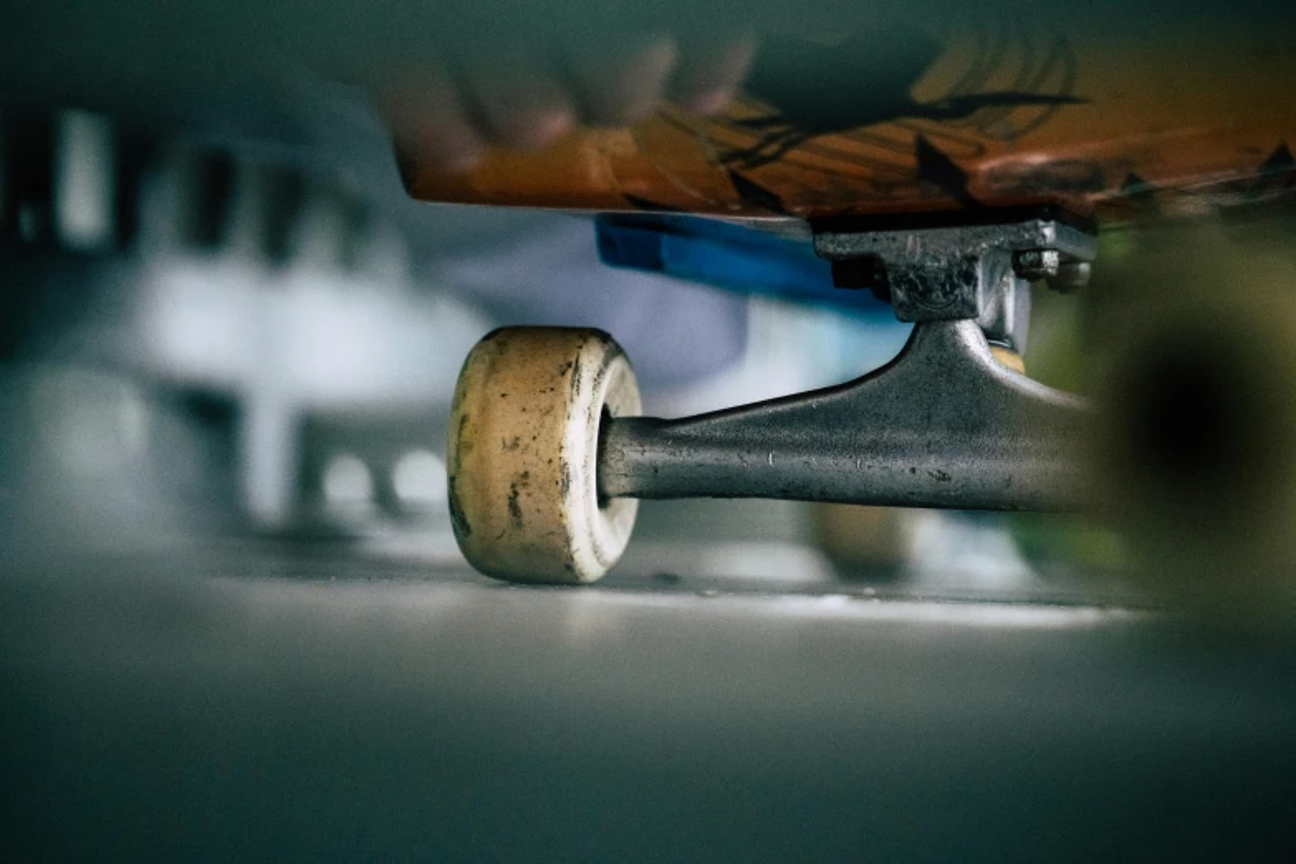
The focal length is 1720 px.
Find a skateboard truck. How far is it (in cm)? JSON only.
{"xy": [788, 439], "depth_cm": 34.9}
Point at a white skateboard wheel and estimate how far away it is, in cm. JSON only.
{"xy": [538, 454], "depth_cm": 35.3}
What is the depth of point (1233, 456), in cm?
31.5
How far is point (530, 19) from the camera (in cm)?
27.9
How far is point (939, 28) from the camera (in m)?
0.27
